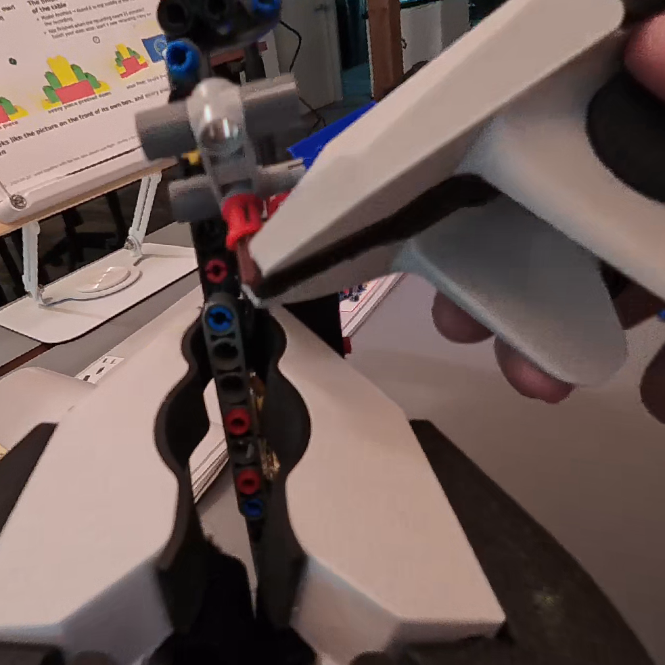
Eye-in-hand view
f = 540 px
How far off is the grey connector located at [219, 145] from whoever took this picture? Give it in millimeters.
Approx. 90 mm
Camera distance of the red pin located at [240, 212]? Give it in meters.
Approx. 0.095 m
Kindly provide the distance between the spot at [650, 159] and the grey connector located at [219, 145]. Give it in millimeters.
Approx. 67 mm
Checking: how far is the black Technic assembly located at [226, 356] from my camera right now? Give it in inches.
Approx. 4.5 in
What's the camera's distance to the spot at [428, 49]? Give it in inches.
Approx. 193.4 in
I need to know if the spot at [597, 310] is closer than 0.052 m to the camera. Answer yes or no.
No
